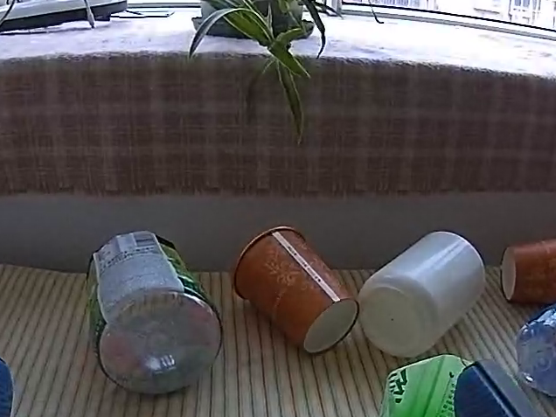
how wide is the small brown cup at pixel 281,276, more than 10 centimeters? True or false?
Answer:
false
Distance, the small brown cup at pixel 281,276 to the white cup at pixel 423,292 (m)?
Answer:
0.102 meters
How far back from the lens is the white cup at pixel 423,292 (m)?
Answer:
0.351 meters
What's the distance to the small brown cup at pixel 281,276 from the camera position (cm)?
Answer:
38.5 centimeters
